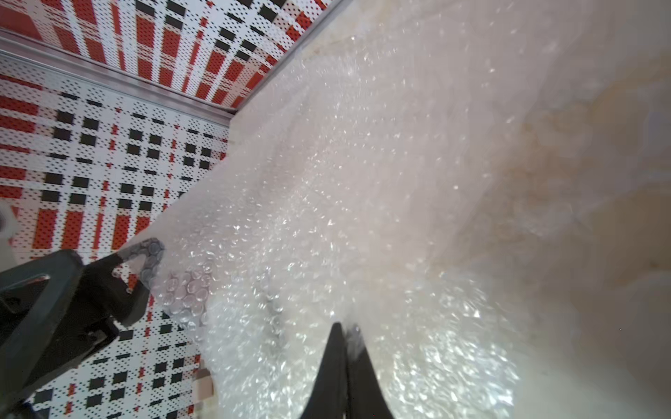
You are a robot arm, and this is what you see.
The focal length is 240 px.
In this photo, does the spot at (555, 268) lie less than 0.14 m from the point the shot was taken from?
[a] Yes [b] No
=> [a] Yes
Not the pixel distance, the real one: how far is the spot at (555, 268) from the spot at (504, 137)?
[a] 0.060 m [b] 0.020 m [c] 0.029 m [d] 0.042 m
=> [a] 0.060 m
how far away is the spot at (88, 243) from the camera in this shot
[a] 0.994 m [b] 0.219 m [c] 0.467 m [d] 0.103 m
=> [c] 0.467 m
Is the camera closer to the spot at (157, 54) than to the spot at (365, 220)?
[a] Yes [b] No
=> [b] No
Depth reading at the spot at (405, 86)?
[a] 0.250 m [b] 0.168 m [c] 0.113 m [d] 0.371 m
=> [b] 0.168 m
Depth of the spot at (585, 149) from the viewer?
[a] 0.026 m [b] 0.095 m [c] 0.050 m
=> [b] 0.095 m
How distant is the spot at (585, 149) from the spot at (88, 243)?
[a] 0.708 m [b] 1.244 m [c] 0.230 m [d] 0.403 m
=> [a] 0.708 m
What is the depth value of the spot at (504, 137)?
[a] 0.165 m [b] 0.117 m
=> [b] 0.117 m
